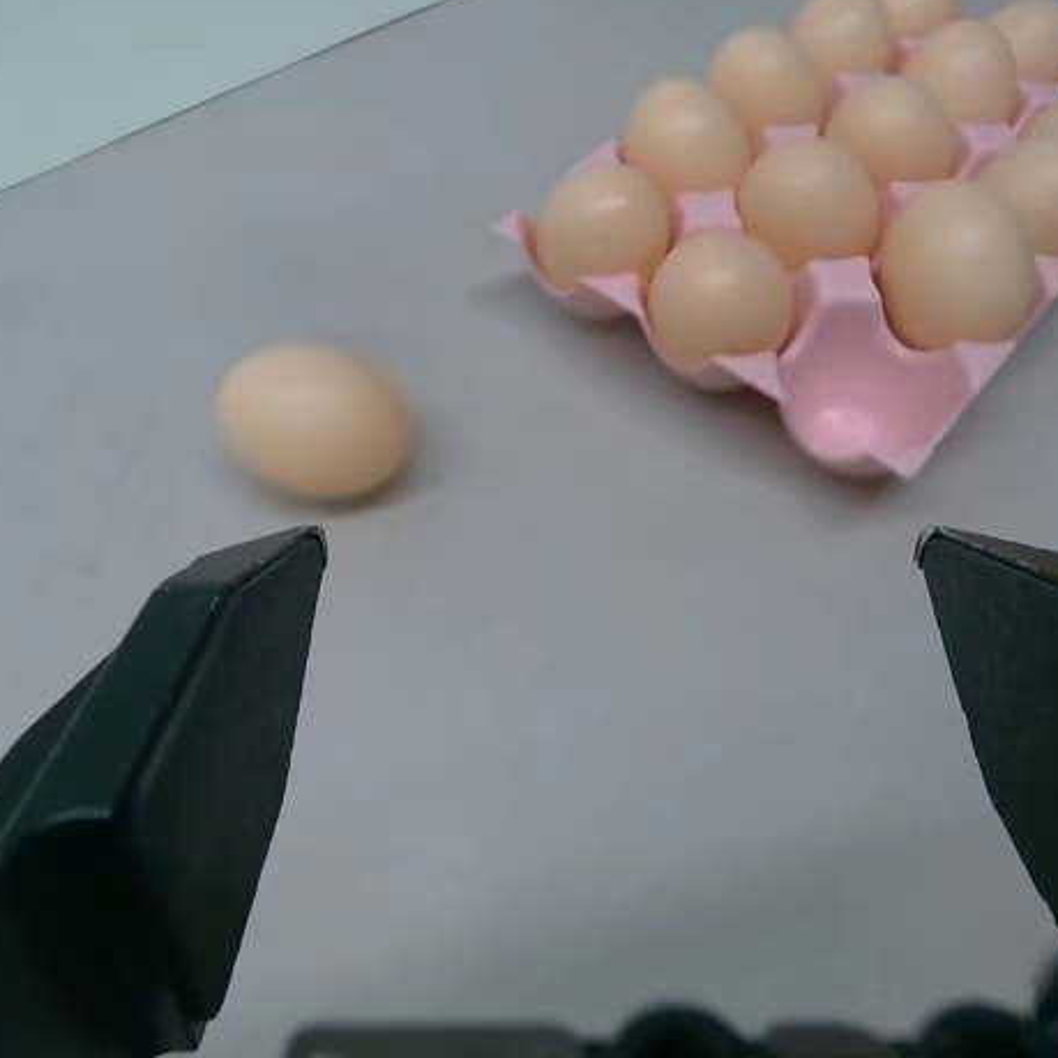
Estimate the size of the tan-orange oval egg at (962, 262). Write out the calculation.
Actual span ≈ 3.8 cm
Edge pixels: (879, 279), (1030, 249)
Span in the image = sqrt((1030 - 879)^2 + (279 - 249)^2) = 154 px
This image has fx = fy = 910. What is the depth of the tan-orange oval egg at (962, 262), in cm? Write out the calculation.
Distance from the camera = focal length * actual span / span in the image = 910 * 3.8 / 154 = 22.5 cm
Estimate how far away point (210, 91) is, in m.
0.350
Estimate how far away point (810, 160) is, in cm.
24.8
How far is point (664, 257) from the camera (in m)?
0.252
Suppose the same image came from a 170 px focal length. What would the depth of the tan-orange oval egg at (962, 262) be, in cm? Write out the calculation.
Distance from the camera = focal length * actual span / span in the image = 170 * 3.8 / 154 = 4.2 cm
